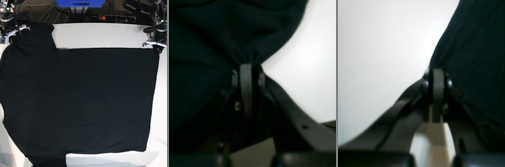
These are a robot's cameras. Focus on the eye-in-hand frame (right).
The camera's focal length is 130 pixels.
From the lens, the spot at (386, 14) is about 0.148 meters away.
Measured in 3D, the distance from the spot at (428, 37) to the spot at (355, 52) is 0.078 meters.
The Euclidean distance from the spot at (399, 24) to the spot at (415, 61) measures 0.048 meters.
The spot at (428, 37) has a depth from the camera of 0.140 meters.
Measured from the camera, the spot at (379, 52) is 0.135 meters away.
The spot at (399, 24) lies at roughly 0.145 meters from the camera.
